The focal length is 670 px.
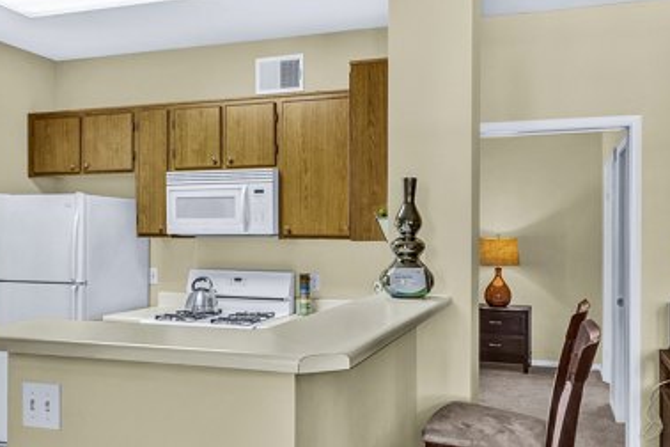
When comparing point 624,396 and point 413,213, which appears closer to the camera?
point 413,213

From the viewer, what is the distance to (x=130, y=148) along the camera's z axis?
449 cm

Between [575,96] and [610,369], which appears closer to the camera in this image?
[575,96]

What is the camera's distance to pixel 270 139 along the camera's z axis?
416 centimetres

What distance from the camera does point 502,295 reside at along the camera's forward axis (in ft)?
23.1

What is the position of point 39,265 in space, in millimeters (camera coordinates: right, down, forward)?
(-1850, 261, 4121)

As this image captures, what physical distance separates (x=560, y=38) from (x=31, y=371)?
3346 millimetres

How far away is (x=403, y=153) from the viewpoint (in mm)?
2737

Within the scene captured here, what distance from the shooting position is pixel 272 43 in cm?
446

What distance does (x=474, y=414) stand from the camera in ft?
7.72

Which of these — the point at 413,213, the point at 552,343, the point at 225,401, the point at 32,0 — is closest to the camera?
the point at 225,401

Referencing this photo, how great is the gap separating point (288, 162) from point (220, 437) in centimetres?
278

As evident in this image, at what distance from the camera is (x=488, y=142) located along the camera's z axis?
772 centimetres

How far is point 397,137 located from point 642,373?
2.09 metres

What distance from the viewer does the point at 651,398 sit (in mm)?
3679

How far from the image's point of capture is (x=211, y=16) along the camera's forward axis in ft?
13.1

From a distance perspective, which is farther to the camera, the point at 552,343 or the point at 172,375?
the point at 552,343

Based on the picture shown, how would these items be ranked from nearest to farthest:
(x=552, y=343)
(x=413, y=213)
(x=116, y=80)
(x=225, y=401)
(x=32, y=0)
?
(x=225, y=401), (x=413, y=213), (x=32, y=0), (x=116, y=80), (x=552, y=343)

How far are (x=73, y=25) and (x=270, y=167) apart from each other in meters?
1.47

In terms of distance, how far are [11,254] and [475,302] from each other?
2998 mm

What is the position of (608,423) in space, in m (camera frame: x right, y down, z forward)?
(2.05, 1.49, 5.00)

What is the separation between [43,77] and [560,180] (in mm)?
5330

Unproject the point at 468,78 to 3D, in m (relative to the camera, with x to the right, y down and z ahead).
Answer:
(0.52, -0.56, 2.66)
